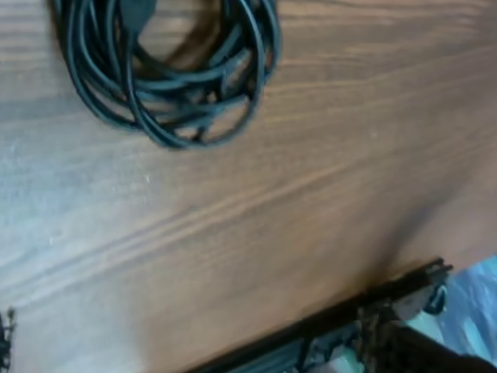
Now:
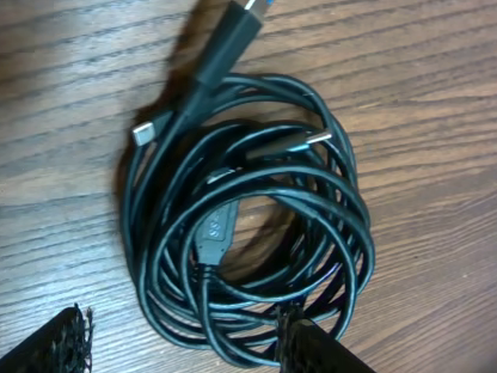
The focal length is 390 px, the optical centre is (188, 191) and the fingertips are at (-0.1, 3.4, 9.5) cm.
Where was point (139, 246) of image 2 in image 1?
[68, 1]
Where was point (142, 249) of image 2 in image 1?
[70, 3]
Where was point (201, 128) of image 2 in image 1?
out of view
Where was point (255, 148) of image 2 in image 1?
out of view
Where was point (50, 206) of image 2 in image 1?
out of view
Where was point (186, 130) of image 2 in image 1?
out of view
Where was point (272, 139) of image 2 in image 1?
out of view
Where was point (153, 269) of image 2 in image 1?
[80, 24]
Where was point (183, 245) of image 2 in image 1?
[111, 2]
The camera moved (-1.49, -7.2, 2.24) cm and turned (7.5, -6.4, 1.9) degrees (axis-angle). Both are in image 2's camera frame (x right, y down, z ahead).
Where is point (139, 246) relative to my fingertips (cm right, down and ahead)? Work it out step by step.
Match in image 1: (68, 1)
Lens distortion: small
Without the rotation = (68, 1) rotated by (-7.5, 6.4, -1.9) degrees = (114, 68)
Shift in y = 68 - 246 = -178 px
Pixels from centre = 68 - 191 = -123 px
Depth = (focal length * move down - pixels from centre * move ahead) / shift = (390 * (-7.2) - (-123) * 2.24) / (-178) = (-2808 - (-275.52)) / (-178) = -2532.48 / (-178) = 14.2 cm
Right of the camera = (x - centre x) * depth / focal length = (139 - 188) * 14.2 / 390 = -1.8 cm
Down from the camera = (y - centre y) * depth / focal length = (246 - 191) * 14.2 / 390 = 2.0 cm
Offset = (right, down, depth) - fingertips = (-1.8, 2.0, 14.2) - (-0.1, 3.4, 9.5) = (-1.7, -1.4, 4.7) cm
Between the fingers? no
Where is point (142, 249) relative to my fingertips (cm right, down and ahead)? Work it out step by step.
Match in image 1: (70, 3)
Lens distortion: small
Without the rotation = (70, 3) rotated by (-7.5, 6.4, -1.9) degrees = (116, 69)
Shift in y = 69 - 249 = -180 px
Pixels from centre = 69 - 191 = -122 px
Depth = (focal length * move down - pixels from centre * move ahead) / shift = (390 * (-7.2) - (-122) * 2.24) / (-180) = (-2808 - (-273.28)) / (-180) = -2534.72 / (-180) = 14.1 cm
Right of the camera = (x - centre x) * depth / focal length = (142 - 188) * 14.1 / 390 = -1.7 cm
Down from the camera = (y - centre y) * depth / focal length = (249 - 191) * 14.1 / 390 = 2.1 cm
Offset = (right, down, depth) - fingertips = (-1.7, 2.1, 14.1) - (-0.1, 3.4, 9.5) = (-1.6, -1.3, 4.6) cm
Between the fingers? no
